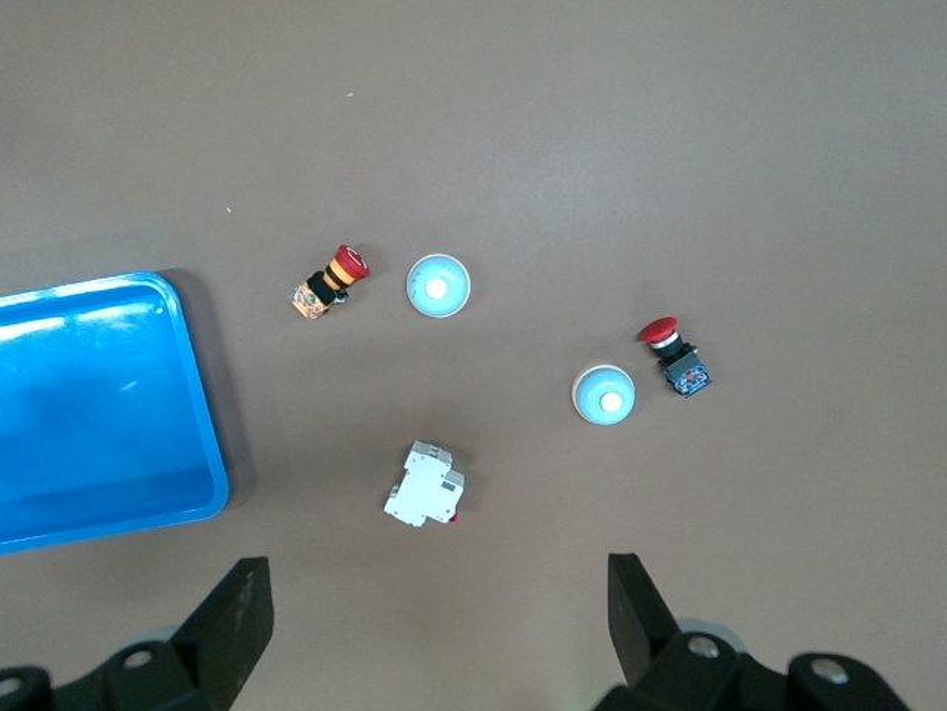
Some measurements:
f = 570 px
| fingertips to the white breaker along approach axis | 42 cm |
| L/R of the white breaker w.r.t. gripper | Left |
